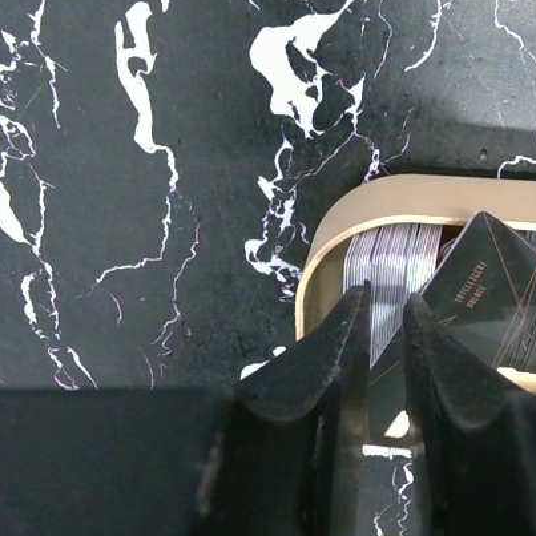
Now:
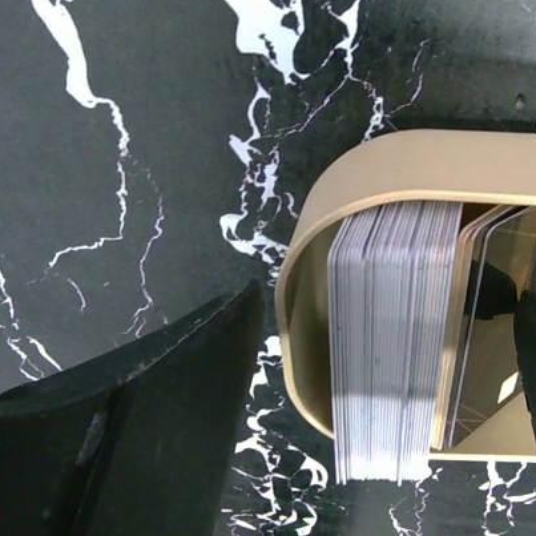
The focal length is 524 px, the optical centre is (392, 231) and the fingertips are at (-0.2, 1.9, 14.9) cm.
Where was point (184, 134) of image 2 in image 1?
[222, 175]
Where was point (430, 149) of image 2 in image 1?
[416, 187]
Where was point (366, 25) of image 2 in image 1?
[368, 97]
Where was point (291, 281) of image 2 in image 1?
[311, 285]
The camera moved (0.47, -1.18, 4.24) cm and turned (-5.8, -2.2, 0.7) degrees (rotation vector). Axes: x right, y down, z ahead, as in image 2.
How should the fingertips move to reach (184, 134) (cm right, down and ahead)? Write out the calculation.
Match in image 1: (222, 175)
Lens distortion: small
With the camera's turn undone = (222, 175) rotated by (5.8, 2.2, -0.7) degrees = (240, 124)
Disparity in x = 240 - 184 = 56 px
Pixels from centre = 240 - 392 = -152 px
Depth = (focal length * move right - pixels from centre * move ahead) / disparity = (524 * 0.47 - (-152) * 4.24) / 56 = (246.28 - (-644.48)) / 56 = 890.76 / 56 = 15.9 cm
Right of the camera = (x - centre x) * depth / focal length = (184 - 392) * 15.9 / 524 = -6.3 cm
Down from the camera = (y - centre y) * depth / focal length = (134 - 231) * 15.9 / 524 = -2.9 cm
From the fingertips = (right, down, depth) - fingertips = (-6.3, -2.9, 15.9) - (-0.2, 1.9, 14.9) = (-6.1, -4.8, 1.0) cm
Would closing now pinch that exact spot? no
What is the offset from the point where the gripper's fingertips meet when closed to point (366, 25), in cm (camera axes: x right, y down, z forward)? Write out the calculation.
Match in image 1: (368, 97)
Lens distortion: small
With the camera's turn undone = (368, 97) rotated by (5.8, 2.2, -0.7) degrees = (386, 39)
Disparity in x = 386 - 366 = 20 px
Pixels from centre = 386 - 392 = -6 px
Depth = (focal length * move right - pixels from centre * move ahead) / disparity = (524 * 0.47 - (-6) * 4.24) / 20 = (246.28 - (-25.44)) / 20 = 271.72 / 20 = 13.6 cm
Right of the camera = (x - centre x) * depth / focal length = (366 - 392) * 13.6 / 524 = -0.7 cm
Down from the camera = (y - centre y) * depth / focal length = (25 - 231) * 13.6 / 524 = -5.3 cm
From the fingertips = (right, down, depth) - fingertips = (-0.7, -5.3, 13.6) - (-0.2, 1.9, 14.9) = (-0.5, -7.2, -1.3) cm
Would closing now pinch that exact spot? no
